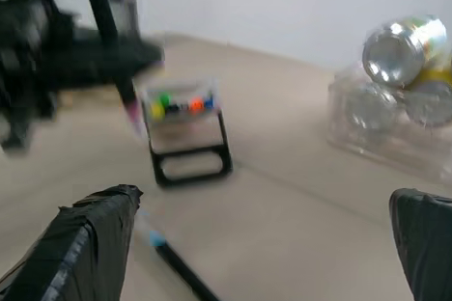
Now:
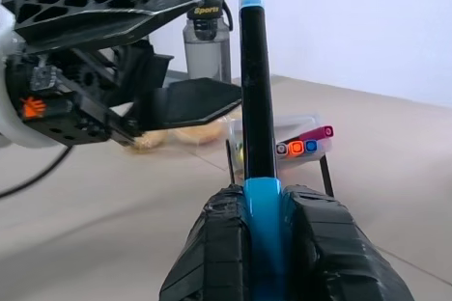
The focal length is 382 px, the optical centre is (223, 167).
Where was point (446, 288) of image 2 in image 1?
[303, 194]
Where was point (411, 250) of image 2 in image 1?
[284, 173]
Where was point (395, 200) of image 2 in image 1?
[275, 139]
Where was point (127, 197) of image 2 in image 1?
[59, 151]
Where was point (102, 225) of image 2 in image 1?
[42, 175]
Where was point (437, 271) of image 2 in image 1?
[299, 185]
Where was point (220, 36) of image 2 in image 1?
out of view
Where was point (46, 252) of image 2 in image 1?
out of view
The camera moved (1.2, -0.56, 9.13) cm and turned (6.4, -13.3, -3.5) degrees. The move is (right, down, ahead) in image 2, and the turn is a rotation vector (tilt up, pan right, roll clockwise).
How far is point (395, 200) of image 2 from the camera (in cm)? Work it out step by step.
In image 1: (275, 139)
Lens distortion: small
With the camera's turn undone = (275, 139) rotated by (-6.4, 13.3, 3.5) degrees = (370, 188)
Shift in x = 370 - 395 = -25 px
Pixels from centre = 370 - 223 = 147 px
Depth = (focal length * move right - pixels from centre * move ahead) / shift = (382 * 1.2 - 147 * 9.13) / (-25) = (458.4 - 1342.11) / (-25) = -883.71 / (-25) = 35.3 cm
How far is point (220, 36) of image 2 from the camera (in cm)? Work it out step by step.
In image 1: out of view, so can't triangulate
Depth by eye: about 71.9 cm
